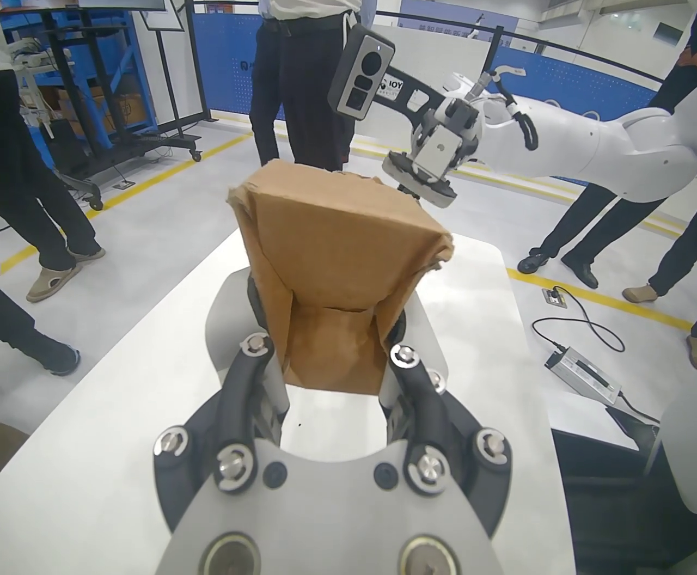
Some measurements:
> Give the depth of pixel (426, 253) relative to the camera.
Its depth is about 0.3 ft.
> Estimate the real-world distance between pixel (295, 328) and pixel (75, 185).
7.5 ft
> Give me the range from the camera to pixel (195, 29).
I'd estimate 8.4 ft.
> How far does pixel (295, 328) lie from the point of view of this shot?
0.4 ft from the camera.
